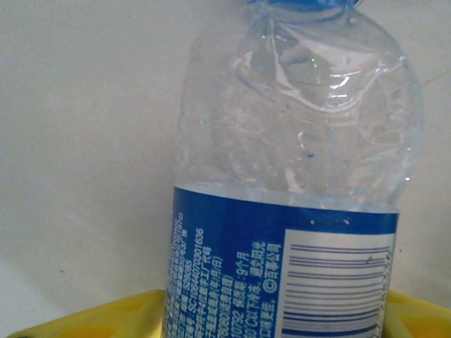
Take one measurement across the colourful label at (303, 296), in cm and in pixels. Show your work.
Real size: about 4.4 cm
Edges: (168, 281), (383, 306)
Size in the image = sqrt((383 - 168)^2 + (306 - 281)^2) = 216 px
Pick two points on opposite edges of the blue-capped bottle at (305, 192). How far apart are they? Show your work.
Real size: about 7.9 cm
Edges: (175, 181), (396, 200)
Size in the image = sqrt((396 - 175)^2 + (200 - 181)^2) = 222 px
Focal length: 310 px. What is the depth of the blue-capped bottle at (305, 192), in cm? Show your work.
Depth = focal length * real size / size in the image = 310 * 7.9 / 222 = 11.0 cm
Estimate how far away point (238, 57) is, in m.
0.101
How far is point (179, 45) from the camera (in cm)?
9.9
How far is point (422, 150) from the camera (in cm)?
11.4
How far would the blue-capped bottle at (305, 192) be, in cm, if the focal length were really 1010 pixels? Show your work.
Depth = focal length * real size / size in the image = 1010 * 7.9 / 222 = 35.9 cm
